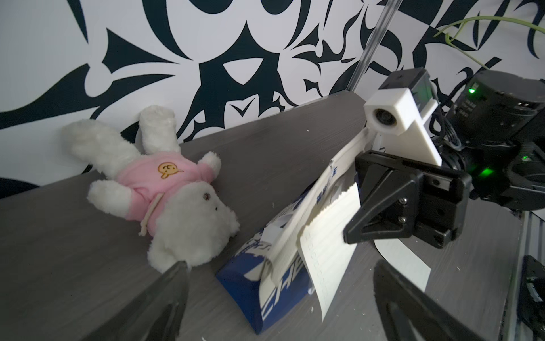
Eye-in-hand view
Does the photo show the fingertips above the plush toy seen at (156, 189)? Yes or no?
no
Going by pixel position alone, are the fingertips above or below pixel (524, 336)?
above
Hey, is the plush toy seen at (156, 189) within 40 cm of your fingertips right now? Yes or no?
yes
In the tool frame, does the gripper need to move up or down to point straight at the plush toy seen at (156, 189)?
down
